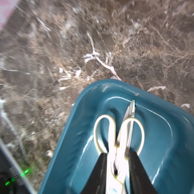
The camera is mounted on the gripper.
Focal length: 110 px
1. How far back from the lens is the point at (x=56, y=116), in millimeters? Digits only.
241
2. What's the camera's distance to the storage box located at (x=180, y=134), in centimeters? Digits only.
14.1
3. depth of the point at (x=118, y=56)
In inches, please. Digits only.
7.7
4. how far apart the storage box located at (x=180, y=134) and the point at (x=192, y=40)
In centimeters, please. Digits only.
14.2
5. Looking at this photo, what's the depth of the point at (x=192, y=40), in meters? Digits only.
0.152
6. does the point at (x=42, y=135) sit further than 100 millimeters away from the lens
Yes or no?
Yes
